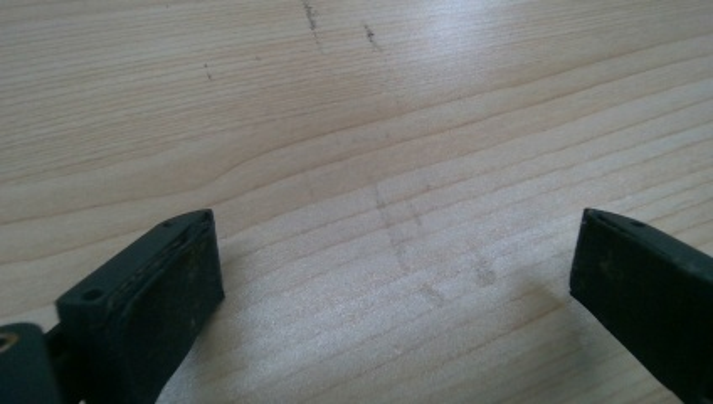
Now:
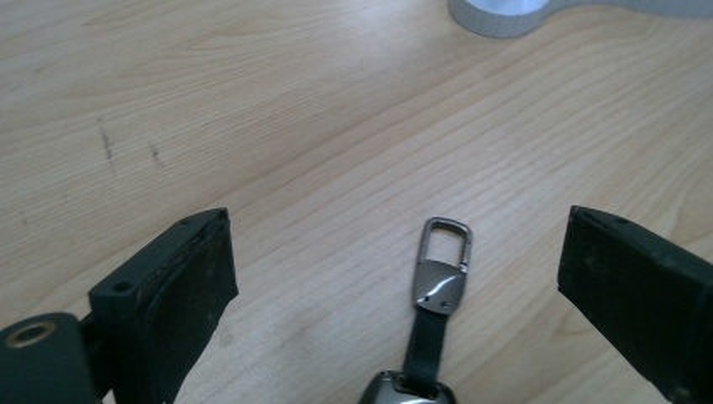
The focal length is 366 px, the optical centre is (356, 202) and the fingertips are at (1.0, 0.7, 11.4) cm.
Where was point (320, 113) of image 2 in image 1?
[576, 32]
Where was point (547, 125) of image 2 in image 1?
out of view
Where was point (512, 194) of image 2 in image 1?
out of view
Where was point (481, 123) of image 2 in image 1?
out of view
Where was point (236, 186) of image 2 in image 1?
[477, 90]
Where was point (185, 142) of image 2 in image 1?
[408, 29]
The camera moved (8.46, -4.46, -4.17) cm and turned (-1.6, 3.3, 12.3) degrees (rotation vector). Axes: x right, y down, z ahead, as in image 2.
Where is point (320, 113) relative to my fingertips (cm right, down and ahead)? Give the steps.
In image 1: (576, 32)
Lens distortion: small
With the camera's turn undone = (576, 32) rotated by (1.6, -3.3, -12.3) degrees = (510, -16)
Parallax in x = 510 − 320 = 190 px
Pixels from centre = 510 − 356 = 154 px
Depth = (focal length × move right − pixels from centre × move ahead) / parallax = (366 × 8.46 − 154 × (-4.17)) / 190 = (3096.36 − (-642.18)) / 190 = 3738.54 / 190 = 19.7 cm
Right of the camera = (x − centre x) × depth / focal length = (320 − 356) × 19.7 / 366 = -1.9 cm
Down from the camera = (y − centre y) × depth / focal length = (113 − 202) × 19.7 / 366 = -4.8 cm
From the fingertips = (right, down, depth) − fingertips = (-1.9, -4.8, 19.7) − (1.0, 0.7, 11.4) = (-2.9, -5.5, 8.3) cm
Would closing now pinch that exact spot? no
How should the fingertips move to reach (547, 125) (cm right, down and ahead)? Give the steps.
In image 1: out of view, so can't triangulate
Depth by eye ≈ 19.1 cm
Right of the camera = (x − centre x) × depth / focal length = (547 − 356) × 19.1 / 366 = 10.0 cm
Down from the camera = (y − centre y) × depth / focal length = (125 − 202) × 19.1 / 366 = -4.0 cm
From the fingertips = (right, down, depth) − fingertips = (10.0, -4.0, 19.1) − (1.0, 0.7, 11.4) = (9.0, -4.7, 7.7) cm
Would closing now pinch that exact spot? no
